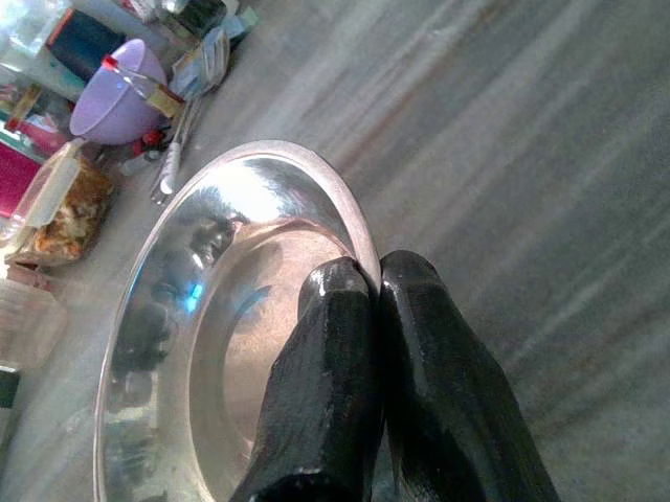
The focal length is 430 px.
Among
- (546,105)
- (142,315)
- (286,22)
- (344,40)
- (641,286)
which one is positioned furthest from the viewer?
(286,22)

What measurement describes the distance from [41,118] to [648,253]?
2.317 ft

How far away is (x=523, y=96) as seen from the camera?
0.159 meters

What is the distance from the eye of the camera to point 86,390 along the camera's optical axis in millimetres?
320

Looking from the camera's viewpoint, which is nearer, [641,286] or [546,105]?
[641,286]

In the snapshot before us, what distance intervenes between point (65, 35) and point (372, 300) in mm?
634

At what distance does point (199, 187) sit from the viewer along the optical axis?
16.6 centimetres

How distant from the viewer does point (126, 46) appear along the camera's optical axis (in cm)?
51.3

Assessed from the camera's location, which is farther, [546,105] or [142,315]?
[142,315]

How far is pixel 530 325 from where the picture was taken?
0.121 metres

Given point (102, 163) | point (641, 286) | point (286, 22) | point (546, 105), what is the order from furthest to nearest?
1. point (102, 163)
2. point (286, 22)
3. point (546, 105)
4. point (641, 286)

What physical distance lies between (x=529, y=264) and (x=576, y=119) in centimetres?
5.2

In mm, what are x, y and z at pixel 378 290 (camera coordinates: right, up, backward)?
(9, -9, -86)

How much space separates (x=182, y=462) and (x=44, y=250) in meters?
0.385

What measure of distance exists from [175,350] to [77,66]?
543 millimetres

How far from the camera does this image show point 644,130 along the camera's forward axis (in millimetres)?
123

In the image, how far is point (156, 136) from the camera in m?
0.465

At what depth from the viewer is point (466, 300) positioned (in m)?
0.138

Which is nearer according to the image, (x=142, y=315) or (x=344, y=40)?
(x=142, y=315)

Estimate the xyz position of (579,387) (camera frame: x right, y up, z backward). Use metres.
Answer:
(0.061, -0.035, -0.107)

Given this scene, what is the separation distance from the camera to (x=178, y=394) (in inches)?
7.19

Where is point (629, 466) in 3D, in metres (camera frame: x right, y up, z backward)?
(0.065, -0.049, -0.095)

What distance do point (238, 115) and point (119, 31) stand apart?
1.111 ft
